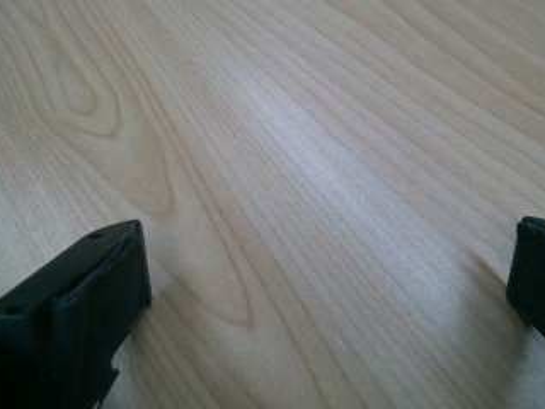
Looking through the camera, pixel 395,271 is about 9.7 cm away.
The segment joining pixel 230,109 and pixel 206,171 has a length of 2.5 cm.
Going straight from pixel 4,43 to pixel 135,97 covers 6.2 cm.
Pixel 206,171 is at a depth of 11.4 cm.
